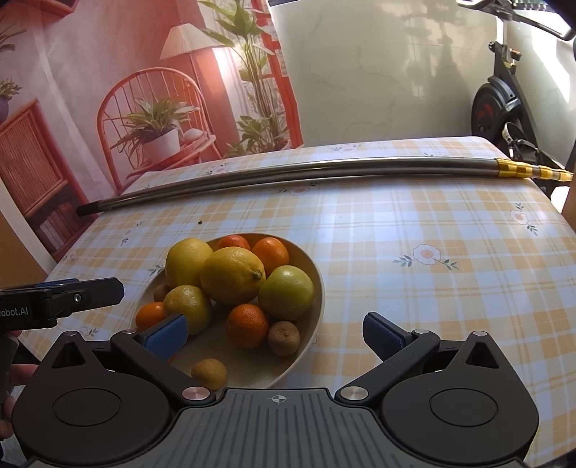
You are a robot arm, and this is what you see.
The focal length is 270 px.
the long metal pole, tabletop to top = 0.025 m
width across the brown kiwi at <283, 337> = 0.025 m
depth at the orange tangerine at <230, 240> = 0.281 m
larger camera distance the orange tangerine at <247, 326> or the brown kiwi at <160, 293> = the brown kiwi
